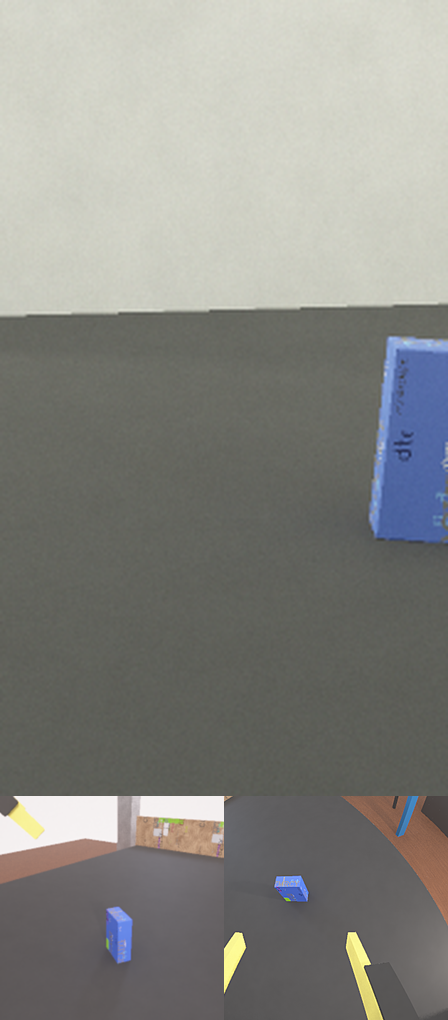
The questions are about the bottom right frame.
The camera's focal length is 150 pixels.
What's the depth of the surface at 306,807 in this frame? Give it in m. Just the number.
0.583
Depth reading at the box at 292,888? Give it in m. Just the number.
0.350
Along the viewing direction, how far away is the surface at 264,809? Give it in m. Just the number.
0.603
Which one is more in the foreground, the surface at 289,989 or the surface at 281,806?
surface at 289,989
For this image, determine the depth of the surface at 410,927. Give it in m. Just the number.
0.406
